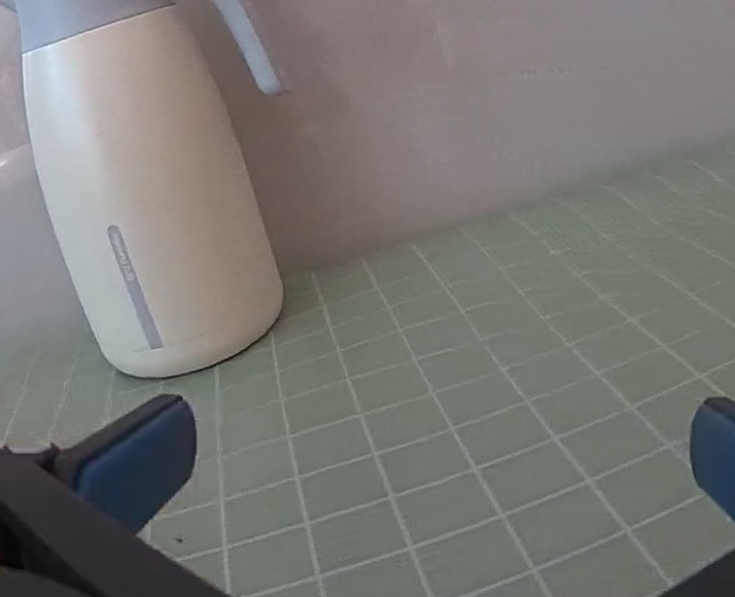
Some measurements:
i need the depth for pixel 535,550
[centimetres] roughly 25.4 cm
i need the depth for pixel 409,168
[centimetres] roughly 54.8 cm
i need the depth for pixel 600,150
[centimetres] roughly 56.5 cm
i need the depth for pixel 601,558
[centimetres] roughly 24.1 cm
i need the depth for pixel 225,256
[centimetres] roughly 43.5 cm
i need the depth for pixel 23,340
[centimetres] roughly 54.9 cm
